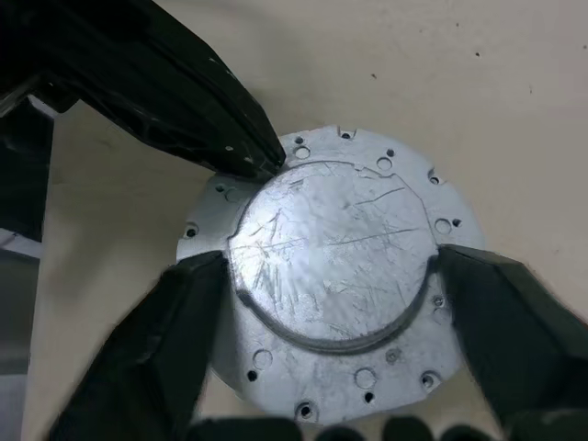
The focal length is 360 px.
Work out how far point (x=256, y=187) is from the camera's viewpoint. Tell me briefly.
The photo places point (x=256, y=187) at a depth of 0.107 metres.

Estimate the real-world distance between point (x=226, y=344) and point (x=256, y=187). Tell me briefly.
Going straight from point (x=226, y=344) to point (x=256, y=187) covers 0.045 metres.

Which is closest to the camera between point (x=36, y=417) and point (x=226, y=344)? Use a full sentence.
When point (x=36, y=417) and point (x=226, y=344) are compared by distance to the camera, the closer is point (x=226, y=344).

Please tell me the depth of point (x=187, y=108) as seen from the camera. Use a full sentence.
Relative to the camera, point (x=187, y=108) sits at a depth of 0.095 metres.

